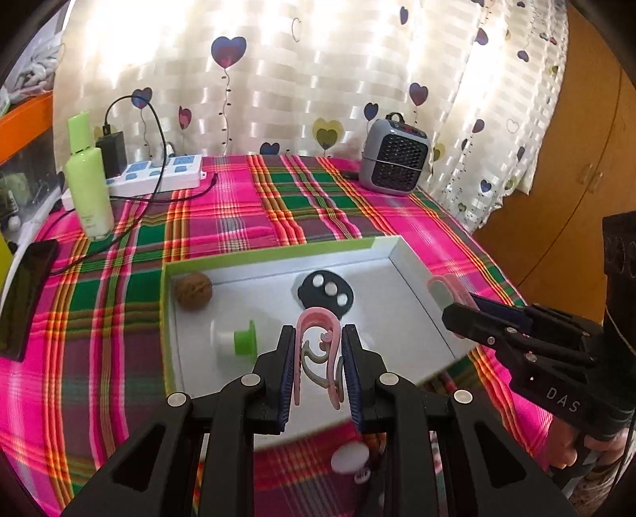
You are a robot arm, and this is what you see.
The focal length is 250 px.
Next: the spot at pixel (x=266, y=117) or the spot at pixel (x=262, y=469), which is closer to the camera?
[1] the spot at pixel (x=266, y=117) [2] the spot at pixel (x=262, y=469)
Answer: 2
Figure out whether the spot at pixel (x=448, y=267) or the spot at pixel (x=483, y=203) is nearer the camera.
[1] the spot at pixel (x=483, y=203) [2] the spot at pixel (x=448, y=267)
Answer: 2
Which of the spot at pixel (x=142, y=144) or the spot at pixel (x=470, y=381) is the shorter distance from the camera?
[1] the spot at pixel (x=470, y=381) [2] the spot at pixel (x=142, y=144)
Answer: 1
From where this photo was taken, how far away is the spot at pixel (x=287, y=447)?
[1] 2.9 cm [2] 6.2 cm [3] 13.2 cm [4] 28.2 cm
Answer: 3
